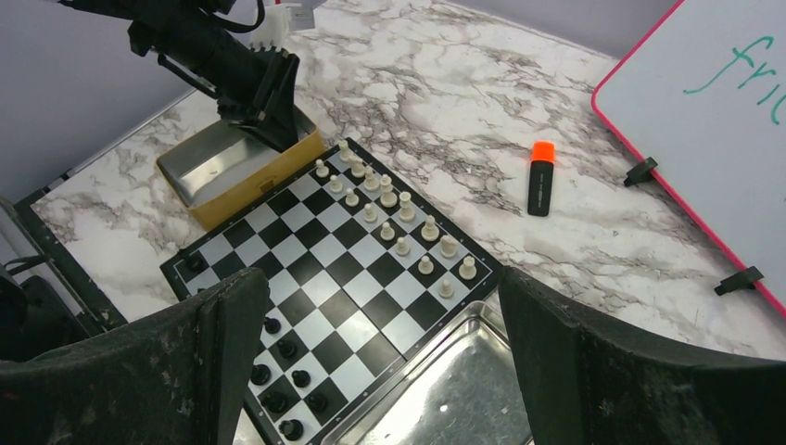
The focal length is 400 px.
The left/right gap between the gripper fingers and the small black-and-silver checked board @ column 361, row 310 measures 28 mm to the left.
The left/right displacement of the silver tray @ column 449, row 402 relative to the tool tip is 55 mm to the right.
In this image, the depth of the small black pawn @ column 315, row 400 is roughly 359 mm.
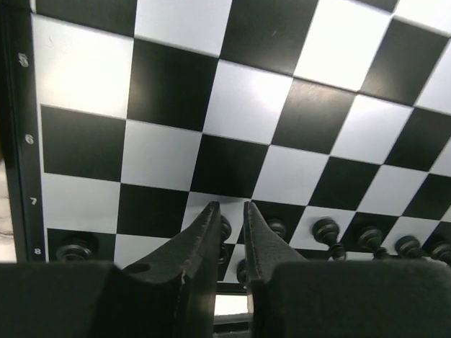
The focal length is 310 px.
The left/right gap between the gripper fingers and the small black pawn @ column 442, row 249 measures 135 mm to the right.
In this image, the depth of the small black pawn @ column 442, row 249 is roughly 201 mm.
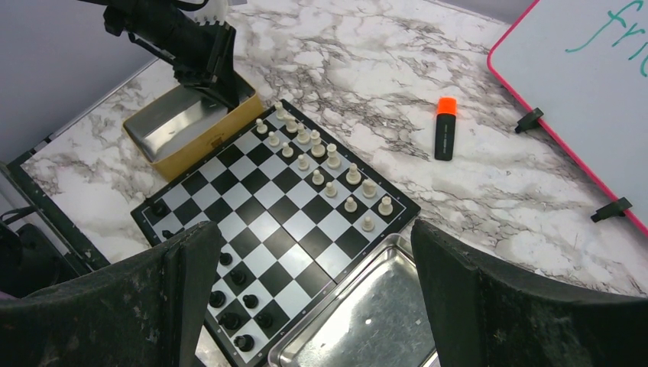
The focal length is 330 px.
The left/right gap between the gripper fingers and the small black pawn @ column 217, row 303 measures 120 mm to the left.
In this image, the depth of the small black pawn @ column 217, row 303 is roughly 381 mm.
